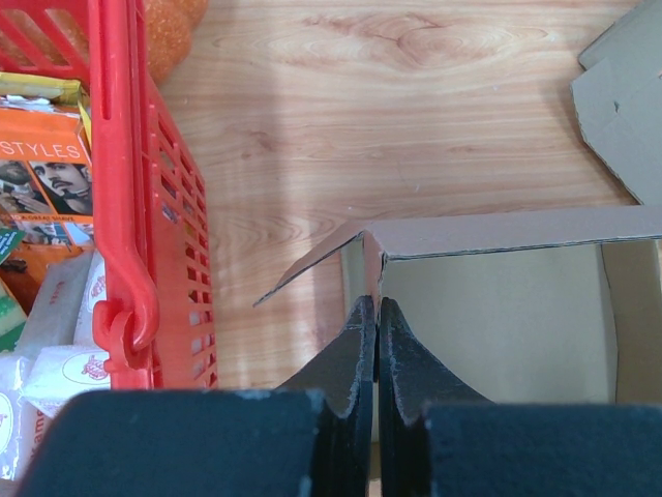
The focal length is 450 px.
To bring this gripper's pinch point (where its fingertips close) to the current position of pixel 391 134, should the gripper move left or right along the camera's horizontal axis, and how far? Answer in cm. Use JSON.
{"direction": "right", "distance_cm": 4.1}

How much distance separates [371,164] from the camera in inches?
16.07

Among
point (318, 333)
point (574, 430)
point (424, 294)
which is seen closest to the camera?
point (574, 430)

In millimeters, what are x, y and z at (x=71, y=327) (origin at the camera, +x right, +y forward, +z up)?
(-146, 270, -45)

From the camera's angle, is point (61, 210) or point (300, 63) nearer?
point (61, 210)

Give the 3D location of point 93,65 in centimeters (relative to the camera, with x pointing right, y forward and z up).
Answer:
(-8.1, 16.4, 6.3)

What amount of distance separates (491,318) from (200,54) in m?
0.344

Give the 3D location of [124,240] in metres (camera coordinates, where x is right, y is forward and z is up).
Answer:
(-0.068, 0.158, 0.003)

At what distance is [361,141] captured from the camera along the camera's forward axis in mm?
410

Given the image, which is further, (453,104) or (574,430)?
(453,104)

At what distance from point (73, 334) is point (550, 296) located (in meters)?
0.346

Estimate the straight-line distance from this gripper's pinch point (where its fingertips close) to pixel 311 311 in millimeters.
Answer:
253

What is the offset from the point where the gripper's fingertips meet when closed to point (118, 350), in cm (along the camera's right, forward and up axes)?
(-8.3, 0.2, -1.4)

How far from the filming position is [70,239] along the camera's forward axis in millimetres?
304

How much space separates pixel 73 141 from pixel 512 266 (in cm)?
31.3

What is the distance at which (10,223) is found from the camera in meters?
0.294

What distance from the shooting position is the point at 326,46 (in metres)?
0.416

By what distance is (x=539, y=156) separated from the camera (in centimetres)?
41.0

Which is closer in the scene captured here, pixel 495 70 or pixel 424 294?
pixel 424 294

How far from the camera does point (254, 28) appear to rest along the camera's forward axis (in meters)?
0.417

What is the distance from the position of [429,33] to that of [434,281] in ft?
0.787

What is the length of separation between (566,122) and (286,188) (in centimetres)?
27.8

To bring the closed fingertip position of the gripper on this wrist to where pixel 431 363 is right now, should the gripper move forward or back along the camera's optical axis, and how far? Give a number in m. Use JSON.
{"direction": "back", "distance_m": 0.059}

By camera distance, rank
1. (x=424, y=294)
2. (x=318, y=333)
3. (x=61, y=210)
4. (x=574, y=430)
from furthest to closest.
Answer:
(x=318, y=333) → (x=424, y=294) → (x=61, y=210) → (x=574, y=430)

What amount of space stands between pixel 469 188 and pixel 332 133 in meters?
0.136

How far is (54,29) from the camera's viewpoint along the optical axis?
21.1cm

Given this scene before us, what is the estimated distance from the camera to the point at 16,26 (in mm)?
210
